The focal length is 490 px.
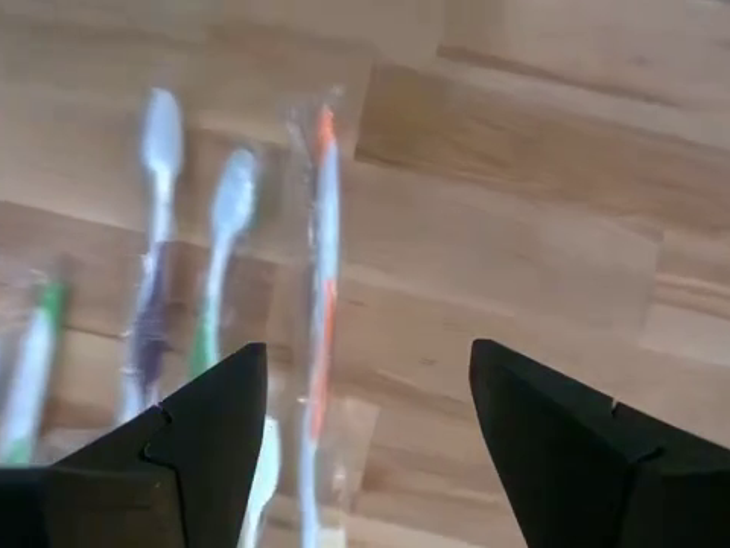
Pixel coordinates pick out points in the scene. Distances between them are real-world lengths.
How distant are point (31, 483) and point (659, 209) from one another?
0.20 meters

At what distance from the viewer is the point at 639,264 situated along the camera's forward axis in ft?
0.61

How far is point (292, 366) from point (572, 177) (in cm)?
12.5

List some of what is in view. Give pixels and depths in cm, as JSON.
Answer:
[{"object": "orange-handled brush", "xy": [320, 289], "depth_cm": 18.4}]

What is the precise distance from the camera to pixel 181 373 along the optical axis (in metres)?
0.18

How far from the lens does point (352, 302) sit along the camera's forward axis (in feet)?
0.61

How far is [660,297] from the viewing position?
0.18 m

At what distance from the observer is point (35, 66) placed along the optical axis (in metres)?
0.18

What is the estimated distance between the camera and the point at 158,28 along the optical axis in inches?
7.23

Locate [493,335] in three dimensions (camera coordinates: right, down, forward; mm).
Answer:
(47, 23, 186)

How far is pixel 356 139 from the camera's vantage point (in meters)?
0.18

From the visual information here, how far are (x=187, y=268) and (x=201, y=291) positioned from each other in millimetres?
10

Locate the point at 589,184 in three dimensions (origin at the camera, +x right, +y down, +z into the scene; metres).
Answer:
(0.081, -0.032, 0.184)

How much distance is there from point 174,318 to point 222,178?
0.187ft

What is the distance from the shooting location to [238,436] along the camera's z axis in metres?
0.08
